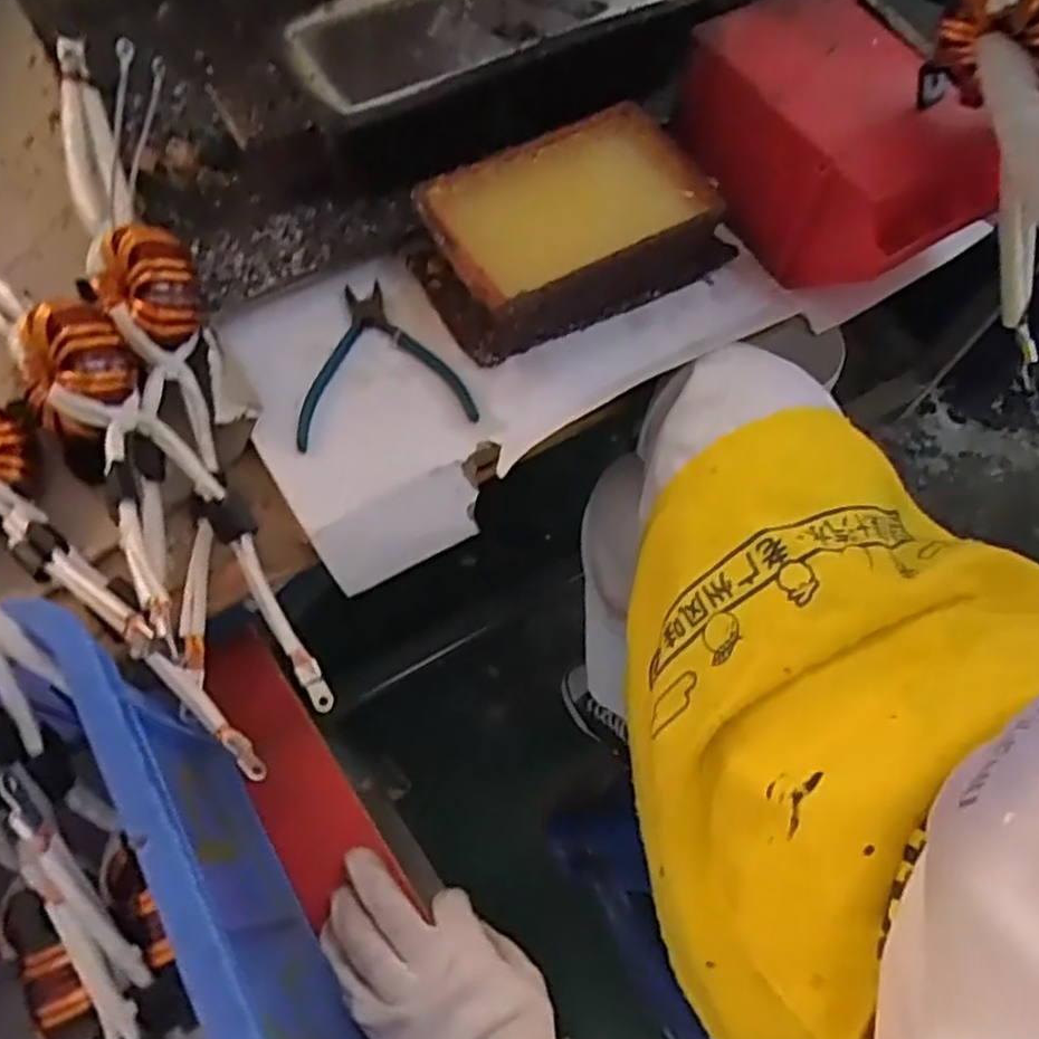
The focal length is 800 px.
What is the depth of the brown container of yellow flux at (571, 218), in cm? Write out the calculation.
Opposite edges: (423, 291), (705, 175)
Physical size across the view ≈ 23.3 cm
Apparent size = sqrt((705 - 423)^2 + (291 - 175)^2) = 305 px
Distance from the camera = focal length * physical size / apparent size = 800 * 23.3 / 305 = 61.1 cm
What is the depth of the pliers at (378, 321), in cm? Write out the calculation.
Opposite edges: (298, 416), (479, 414)
Physical size across the view ≈ 13.5 cm
Apparent size = sqrt((479 - 298)^2 + (416 - 414)^2) = 181 px
Distance from the camera = focal length * physical size / apparent size = 800 * 13.5 / 181 = 59.7 cm
